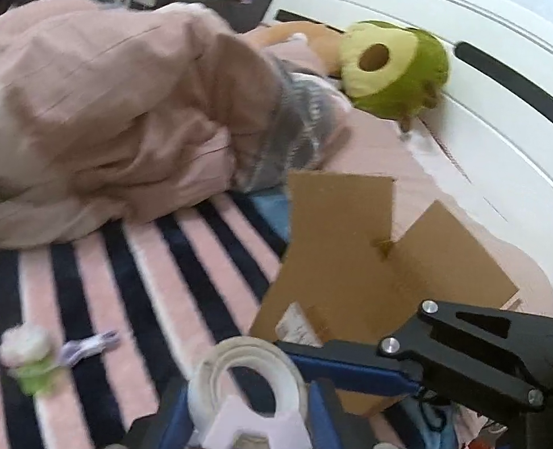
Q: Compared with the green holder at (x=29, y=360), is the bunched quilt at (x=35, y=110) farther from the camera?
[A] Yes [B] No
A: A
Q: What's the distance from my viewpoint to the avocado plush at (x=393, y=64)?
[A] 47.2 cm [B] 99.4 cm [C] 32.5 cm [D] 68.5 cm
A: D
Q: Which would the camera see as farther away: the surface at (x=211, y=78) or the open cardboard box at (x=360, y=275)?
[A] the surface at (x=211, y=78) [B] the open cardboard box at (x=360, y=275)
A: A
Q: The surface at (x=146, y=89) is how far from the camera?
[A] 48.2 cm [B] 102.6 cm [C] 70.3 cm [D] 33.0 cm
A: D
